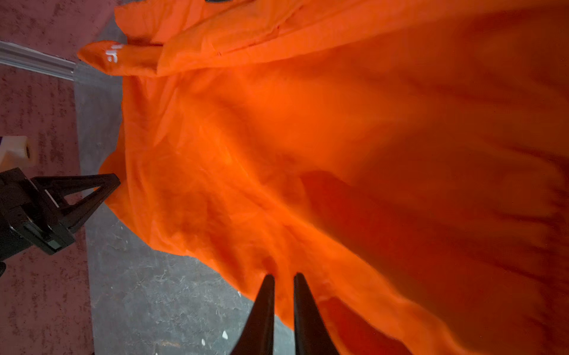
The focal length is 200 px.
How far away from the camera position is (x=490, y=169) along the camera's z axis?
0.10 meters

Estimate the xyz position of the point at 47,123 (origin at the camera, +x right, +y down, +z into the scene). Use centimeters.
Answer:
(-60.4, -11.8, 51.6)

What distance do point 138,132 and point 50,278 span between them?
522mm

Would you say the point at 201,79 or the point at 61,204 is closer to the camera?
the point at 201,79

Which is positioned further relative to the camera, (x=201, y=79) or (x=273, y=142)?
(x=201, y=79)

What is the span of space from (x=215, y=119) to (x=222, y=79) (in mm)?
39

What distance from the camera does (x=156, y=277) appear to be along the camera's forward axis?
0.31m

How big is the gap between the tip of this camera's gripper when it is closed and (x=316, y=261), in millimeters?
61

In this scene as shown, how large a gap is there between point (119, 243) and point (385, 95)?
19.09 inches

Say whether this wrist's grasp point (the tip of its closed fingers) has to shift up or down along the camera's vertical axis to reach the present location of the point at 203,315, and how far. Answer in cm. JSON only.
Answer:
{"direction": "down", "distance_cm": 11.4}

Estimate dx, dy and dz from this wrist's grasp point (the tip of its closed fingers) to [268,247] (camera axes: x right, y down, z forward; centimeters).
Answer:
(-1.0, 0.8, 7.2)

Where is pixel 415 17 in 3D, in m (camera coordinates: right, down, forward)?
(0.072, -0.078, 0.107)

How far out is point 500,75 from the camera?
3.82 inches

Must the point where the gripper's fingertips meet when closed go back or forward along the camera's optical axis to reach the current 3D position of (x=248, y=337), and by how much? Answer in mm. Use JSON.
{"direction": "back", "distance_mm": 34}

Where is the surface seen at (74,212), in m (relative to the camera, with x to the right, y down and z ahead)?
(-0.253, 0.046, 0.245)

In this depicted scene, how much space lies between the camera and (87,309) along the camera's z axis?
1.779ft

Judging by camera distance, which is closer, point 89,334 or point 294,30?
point 294,30

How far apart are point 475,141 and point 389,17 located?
7.8 cm

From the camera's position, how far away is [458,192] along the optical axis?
4.29 inches

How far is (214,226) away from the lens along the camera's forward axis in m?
0.19

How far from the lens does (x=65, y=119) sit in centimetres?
54.3

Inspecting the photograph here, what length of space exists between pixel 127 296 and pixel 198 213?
0.31m

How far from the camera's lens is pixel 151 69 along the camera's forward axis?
24.5cm

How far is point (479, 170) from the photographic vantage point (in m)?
0.10

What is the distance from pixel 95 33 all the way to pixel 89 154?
0.24m

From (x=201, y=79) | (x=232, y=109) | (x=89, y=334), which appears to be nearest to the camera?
(x=232, y=109)

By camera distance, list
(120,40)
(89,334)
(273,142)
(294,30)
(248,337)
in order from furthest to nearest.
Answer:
(89,334) → (120,40) → (273,142) → (294,30) → (248,337)
